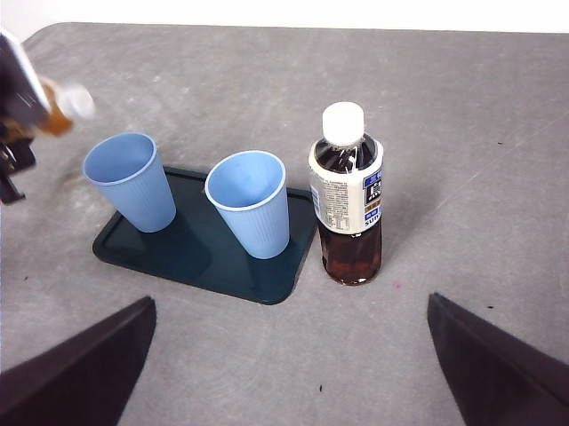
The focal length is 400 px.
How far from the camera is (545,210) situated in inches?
18.02

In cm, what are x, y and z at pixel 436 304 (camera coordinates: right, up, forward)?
(4.2, -2.7, 11.6)

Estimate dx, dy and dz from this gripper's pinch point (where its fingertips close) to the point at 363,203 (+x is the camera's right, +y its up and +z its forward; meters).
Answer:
(0.058, 0.036, 0.207)

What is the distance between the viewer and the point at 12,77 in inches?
11.77

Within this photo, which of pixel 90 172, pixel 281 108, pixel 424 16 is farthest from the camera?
pixel 424 16

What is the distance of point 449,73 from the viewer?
636mm

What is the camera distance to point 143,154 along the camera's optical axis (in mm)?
479

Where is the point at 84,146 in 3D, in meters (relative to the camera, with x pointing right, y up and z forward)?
(-0.331, 0.104, 0.642)

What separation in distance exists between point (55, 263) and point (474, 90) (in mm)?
628

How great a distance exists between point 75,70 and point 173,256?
533 mm

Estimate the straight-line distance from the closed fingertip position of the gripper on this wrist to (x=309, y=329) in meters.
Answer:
0.299

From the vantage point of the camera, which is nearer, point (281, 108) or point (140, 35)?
point (281, 108)

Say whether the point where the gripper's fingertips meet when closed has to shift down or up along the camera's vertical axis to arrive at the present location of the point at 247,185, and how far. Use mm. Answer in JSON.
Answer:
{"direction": "up", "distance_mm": 59}

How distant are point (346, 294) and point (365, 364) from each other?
75 mm

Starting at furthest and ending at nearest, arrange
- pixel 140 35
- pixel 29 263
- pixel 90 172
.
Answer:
pixel 140 35 → pixel 29 263 → pixel 90 172

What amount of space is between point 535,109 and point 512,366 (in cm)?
58.7

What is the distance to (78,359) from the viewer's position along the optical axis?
8.5 cm

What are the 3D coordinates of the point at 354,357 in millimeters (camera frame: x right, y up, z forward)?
(60, -140, 386)

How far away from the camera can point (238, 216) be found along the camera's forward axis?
1.276 feet

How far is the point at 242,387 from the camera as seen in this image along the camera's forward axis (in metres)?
0.382

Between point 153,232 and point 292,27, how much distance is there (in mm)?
510

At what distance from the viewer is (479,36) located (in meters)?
0.685

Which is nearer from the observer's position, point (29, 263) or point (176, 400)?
point (176, 400)

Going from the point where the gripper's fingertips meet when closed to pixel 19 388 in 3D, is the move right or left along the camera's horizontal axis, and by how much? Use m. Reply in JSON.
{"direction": "left", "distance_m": 0.051}

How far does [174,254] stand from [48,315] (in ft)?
0.505

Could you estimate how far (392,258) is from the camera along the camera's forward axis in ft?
1.465

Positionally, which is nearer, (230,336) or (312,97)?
(230,336)
